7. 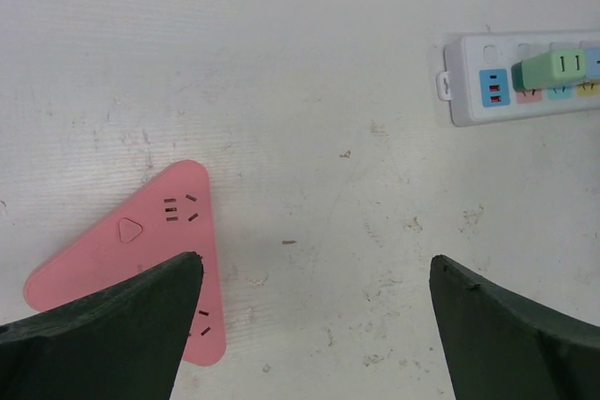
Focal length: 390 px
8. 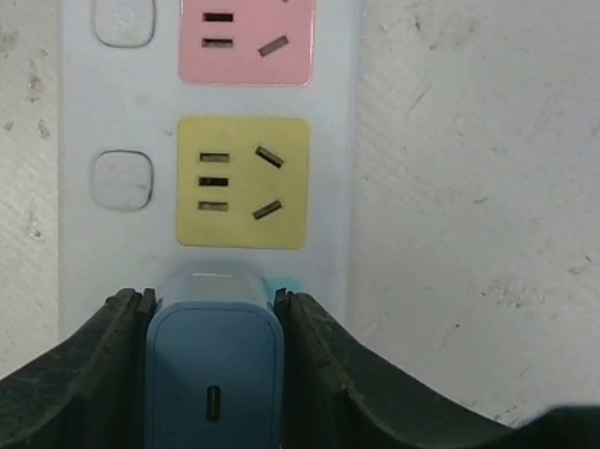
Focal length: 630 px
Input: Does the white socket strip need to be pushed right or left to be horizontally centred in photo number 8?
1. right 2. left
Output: 1. right
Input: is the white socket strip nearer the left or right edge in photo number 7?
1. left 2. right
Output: 2. right
